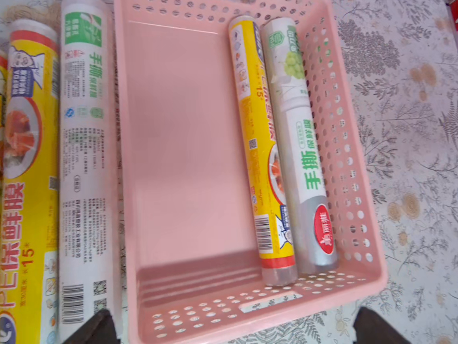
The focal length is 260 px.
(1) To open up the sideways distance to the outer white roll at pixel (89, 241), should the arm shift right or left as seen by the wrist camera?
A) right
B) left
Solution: A)
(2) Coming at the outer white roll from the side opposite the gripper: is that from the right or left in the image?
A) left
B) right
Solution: A)
